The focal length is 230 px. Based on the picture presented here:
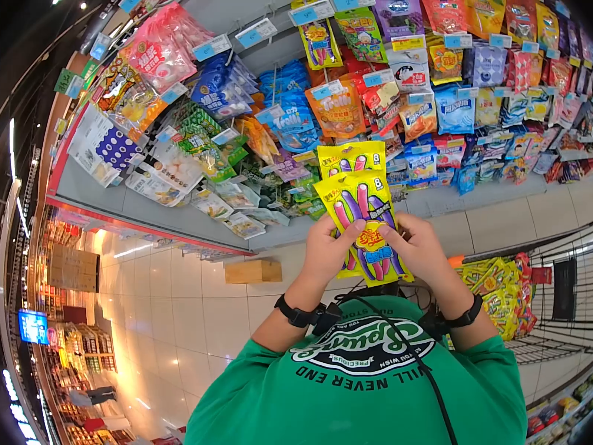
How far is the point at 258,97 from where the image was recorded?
2.451ft

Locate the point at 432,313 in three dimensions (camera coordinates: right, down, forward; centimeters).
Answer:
(23.9, 15.8, 32.5)

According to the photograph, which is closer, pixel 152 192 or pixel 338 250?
pixel 338 250

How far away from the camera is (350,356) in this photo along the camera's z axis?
10.71 inches

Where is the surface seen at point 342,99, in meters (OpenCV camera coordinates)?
(0.143, -0.385, 0.626)

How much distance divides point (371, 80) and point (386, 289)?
0.547 m

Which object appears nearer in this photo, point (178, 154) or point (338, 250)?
point (338, 250)

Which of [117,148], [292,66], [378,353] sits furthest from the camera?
[292,66]

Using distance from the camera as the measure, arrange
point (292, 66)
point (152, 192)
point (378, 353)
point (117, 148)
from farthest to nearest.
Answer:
point (152, 192) > point (292, 66) > point (117, 148) > point (378, 353)

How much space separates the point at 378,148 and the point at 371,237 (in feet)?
0.444

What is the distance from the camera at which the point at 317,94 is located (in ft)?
1.741

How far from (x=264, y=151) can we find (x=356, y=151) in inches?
22.75

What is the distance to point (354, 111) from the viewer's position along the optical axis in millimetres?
664

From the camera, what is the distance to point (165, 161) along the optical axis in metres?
0.802

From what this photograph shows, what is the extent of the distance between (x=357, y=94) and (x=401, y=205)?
2.801 ft

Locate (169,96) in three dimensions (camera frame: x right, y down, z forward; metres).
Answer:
(-0.326, -0.327, 0.454)

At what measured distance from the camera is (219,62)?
54.2 cm

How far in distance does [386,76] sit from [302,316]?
58.2cm

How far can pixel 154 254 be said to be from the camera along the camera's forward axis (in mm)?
2532

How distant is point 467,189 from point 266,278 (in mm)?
1414

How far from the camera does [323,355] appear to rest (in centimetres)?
28.0

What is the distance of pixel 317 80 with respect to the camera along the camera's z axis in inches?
24.94
